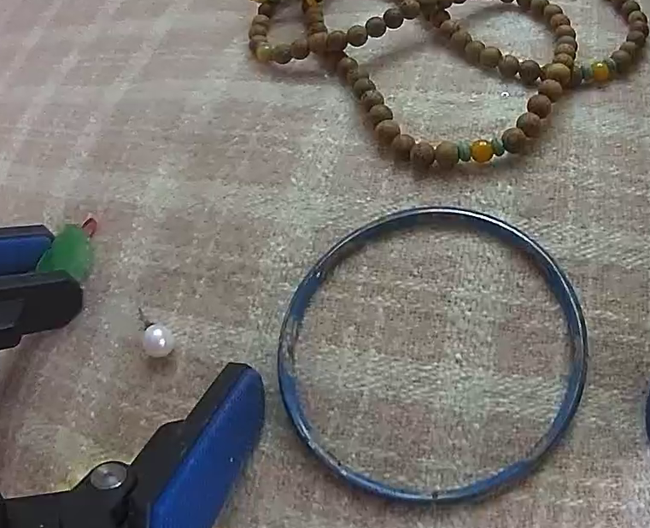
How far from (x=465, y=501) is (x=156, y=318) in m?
0.089

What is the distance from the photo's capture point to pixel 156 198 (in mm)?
154

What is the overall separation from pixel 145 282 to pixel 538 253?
104mm

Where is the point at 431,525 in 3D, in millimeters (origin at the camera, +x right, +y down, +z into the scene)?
(20, 56, 100)

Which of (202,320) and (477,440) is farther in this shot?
(202,320)

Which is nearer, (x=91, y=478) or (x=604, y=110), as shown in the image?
(x=91, y=478)

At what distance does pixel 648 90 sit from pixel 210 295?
14.1 cm

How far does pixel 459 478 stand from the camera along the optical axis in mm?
102

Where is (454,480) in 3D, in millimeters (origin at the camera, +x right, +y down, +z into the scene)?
(25, 46, 102)

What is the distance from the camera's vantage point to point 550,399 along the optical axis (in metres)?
0.104

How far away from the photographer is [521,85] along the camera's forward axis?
142 millimetres

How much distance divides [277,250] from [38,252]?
80mm

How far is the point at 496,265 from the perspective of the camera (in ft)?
0.395

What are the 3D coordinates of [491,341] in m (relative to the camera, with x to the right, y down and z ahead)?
(0.037, 0.018, 0.113)

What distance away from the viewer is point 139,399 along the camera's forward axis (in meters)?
0.128

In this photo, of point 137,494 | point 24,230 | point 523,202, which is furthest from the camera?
point 24,230

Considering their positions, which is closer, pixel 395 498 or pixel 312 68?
pixel 395 498

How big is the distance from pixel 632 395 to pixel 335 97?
118mm

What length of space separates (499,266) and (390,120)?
0.050m

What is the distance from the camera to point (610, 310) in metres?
0.108

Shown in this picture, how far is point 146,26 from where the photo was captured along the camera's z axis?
201mm

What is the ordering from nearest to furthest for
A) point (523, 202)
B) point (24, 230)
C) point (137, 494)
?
point (137, 494), point (523, 202), point (24, 230)

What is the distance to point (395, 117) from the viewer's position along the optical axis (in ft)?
0.482
